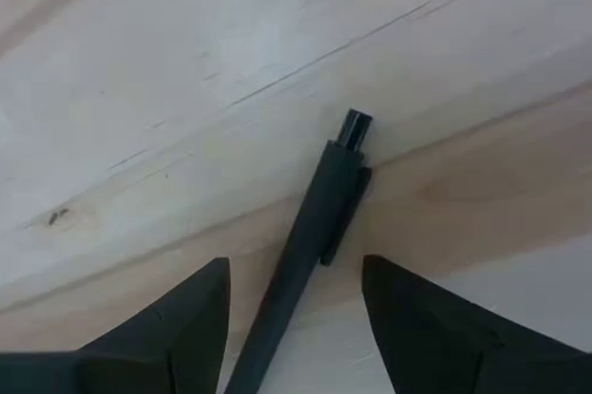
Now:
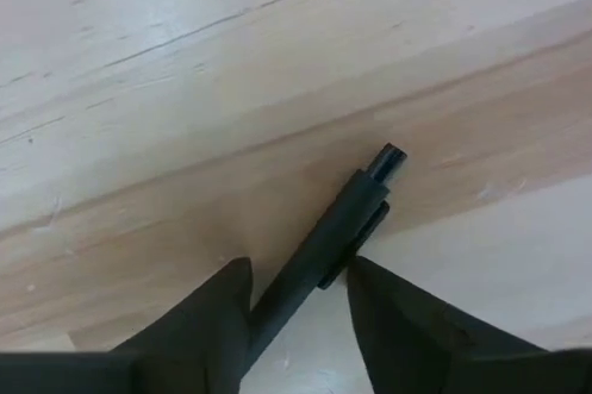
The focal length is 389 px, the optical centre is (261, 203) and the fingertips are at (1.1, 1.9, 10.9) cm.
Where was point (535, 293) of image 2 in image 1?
out of view
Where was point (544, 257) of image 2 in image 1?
out of view
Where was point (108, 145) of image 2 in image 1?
[230, 175]
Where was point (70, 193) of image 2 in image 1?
[198, 220]
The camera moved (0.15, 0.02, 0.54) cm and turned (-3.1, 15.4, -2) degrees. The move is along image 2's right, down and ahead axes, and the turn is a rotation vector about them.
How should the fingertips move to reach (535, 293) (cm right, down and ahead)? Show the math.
Match in image 1: out of view, so can't triangulate
Estimated depth ≈ 10.9 cm
Right of the camera = (x - centre x) · depth / focal length = (535 - 261) · 10.9 / 389 = 7.7 cm
Down from the camera = (y - centre y) · depth / focal length = (293 - 203) · 10.9 / 389 = 2.5 cm
Offset = (right, down, depth) - fingertips = (7.7, 2.5, 10.9) - (1.1, 1.9, 10.9) = (6.6, 0.6, 0.0) cm
Between the fingers? no
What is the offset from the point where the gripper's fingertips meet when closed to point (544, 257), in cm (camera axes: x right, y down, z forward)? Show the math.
Match in image 1: out of view, so can't triangulate
Estimated depth ≈ 10.6 cm
Right of the camera = (x - centre x) · depth / focal length = (544 - 261) · 10.6 / 389 = 7.7 cm
Down from the camera = (y - centre y) · depth / focal length = (257 - 203) · 10.6 / 389 = 1.5 cm
Offset = (right, down, depth) - fingertips = (7.7, 1.5, 10.6) - (1.1, 1.9, 10.9) = (6.6, -0.4, -0.3) cm
Between the fingers? no
